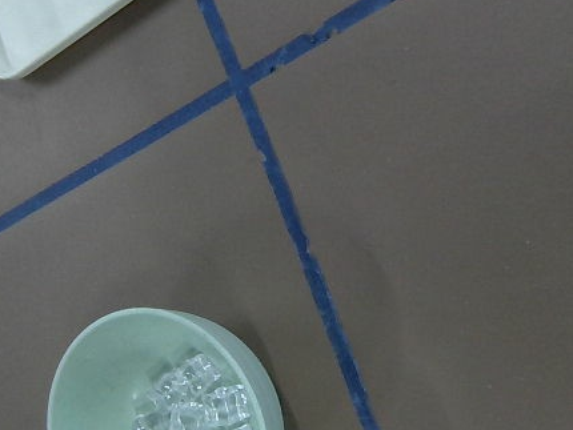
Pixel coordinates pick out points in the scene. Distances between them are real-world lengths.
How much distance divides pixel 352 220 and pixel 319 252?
2.6cm

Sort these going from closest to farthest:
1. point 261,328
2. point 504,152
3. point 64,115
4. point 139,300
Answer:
point 504,152 → point 261,328 → point 139,300 → point 64,115

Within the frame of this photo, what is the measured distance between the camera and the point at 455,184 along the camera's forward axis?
0.30 metres

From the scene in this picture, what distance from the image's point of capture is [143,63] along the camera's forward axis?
383 mm

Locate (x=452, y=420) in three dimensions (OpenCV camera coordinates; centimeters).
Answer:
(8.3, 10.2, 29.9)

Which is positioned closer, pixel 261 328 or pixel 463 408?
pixel 463 408

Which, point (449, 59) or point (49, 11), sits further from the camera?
point (49, 11)

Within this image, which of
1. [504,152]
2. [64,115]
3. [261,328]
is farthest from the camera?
[64,115]

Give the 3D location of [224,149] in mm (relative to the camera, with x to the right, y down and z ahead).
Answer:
(-35, -37, 358)

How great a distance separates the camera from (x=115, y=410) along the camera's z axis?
36.0 cm

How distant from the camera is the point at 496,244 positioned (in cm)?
29.0

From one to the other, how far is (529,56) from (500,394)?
0.16m

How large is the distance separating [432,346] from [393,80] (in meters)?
0.14

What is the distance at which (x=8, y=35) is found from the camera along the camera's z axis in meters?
0.43

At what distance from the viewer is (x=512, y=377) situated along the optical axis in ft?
0.94

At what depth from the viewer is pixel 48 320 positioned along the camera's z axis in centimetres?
41.9

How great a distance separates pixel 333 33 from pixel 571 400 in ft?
0.71

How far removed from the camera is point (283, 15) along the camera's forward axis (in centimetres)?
34.1

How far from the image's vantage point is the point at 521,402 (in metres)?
0.28

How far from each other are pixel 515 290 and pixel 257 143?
15.9 centimetres

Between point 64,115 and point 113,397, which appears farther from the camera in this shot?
point 64,115

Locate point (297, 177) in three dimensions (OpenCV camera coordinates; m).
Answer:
(0.006, -0.020, 0.337)

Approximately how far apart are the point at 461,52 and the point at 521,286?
117 mm
